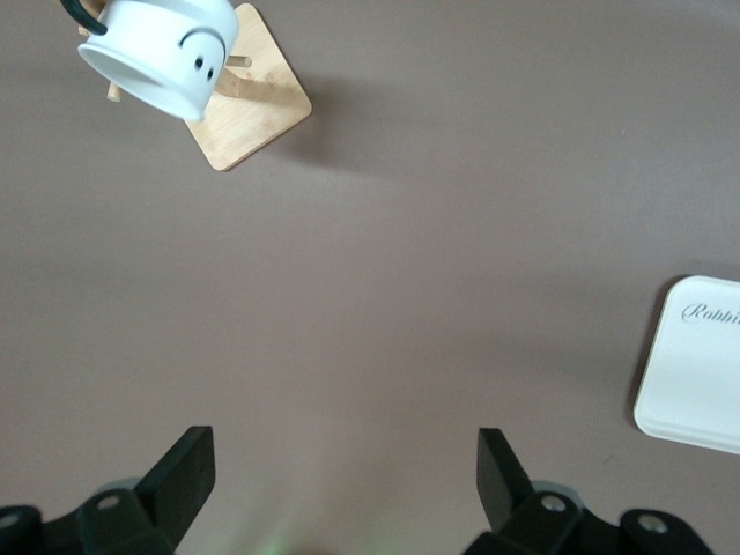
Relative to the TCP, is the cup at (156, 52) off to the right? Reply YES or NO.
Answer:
NO
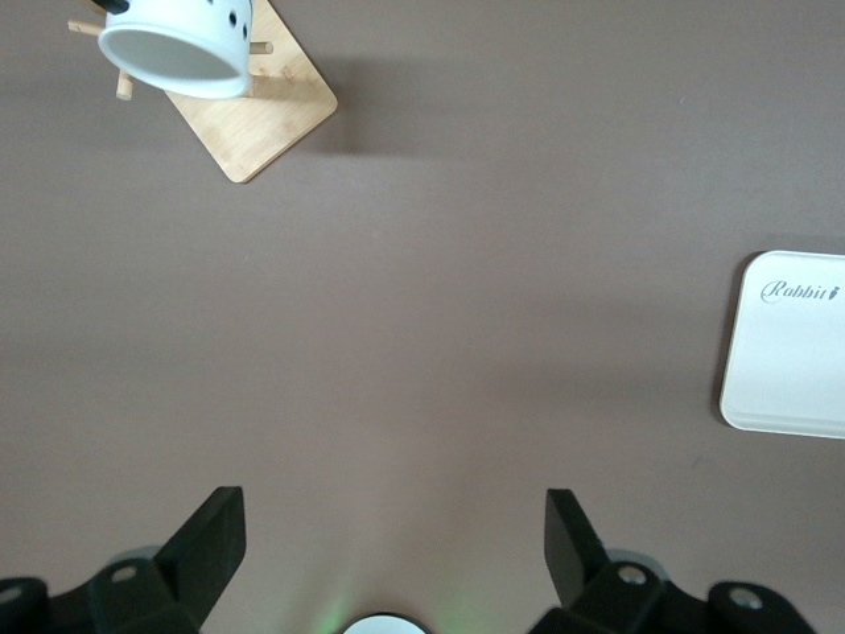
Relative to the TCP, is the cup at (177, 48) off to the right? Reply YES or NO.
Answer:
NO
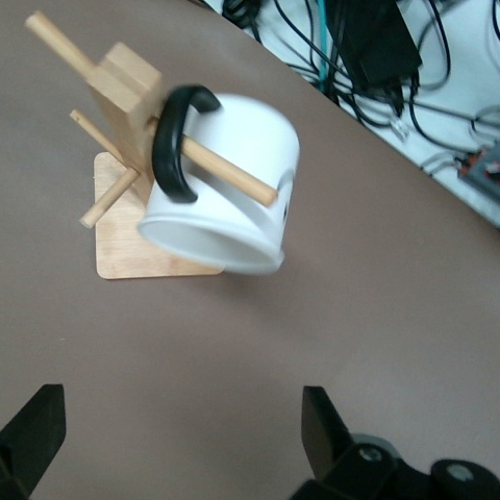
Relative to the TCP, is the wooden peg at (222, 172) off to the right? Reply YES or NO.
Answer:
YES
